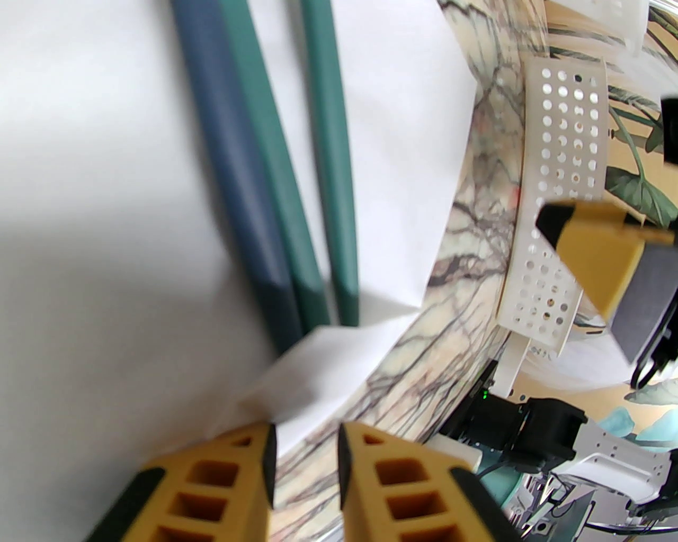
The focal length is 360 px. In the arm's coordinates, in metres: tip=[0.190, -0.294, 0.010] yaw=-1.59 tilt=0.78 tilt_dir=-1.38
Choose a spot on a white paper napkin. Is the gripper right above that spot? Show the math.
White paper napkin: at (79, 159)
Going straight down, the gripper lands at: (284, 419)
Gap right in the picture ≈ -0.040 m
Gap up in the picture ≈ 0.072 m
Picture right, in the arm's axes = (cos(yaw), sin(yaw)) = (cos(-1.59), sin(-1.59)) = (-0.019, -1.000)
Picture up, in the arm's axes = (-sin(yaw), cos(yaw)) = (1.000, -0.019)
Move = gap right × picture right + gap up × picture up = -0.040 × (-0.019, -1.000) + 0.072 × (1.000, -0.019) = (0.073, 0.039) m
Target = tip + move = (0.190, -0.294) + (0.073, 0.039) = (0.263, -0.255) m
Distance to move = √(0.073² + 0.039²) = 0.083 m
Lined up (within 0.02 m)? 0.083 ≥ 0.02, so no
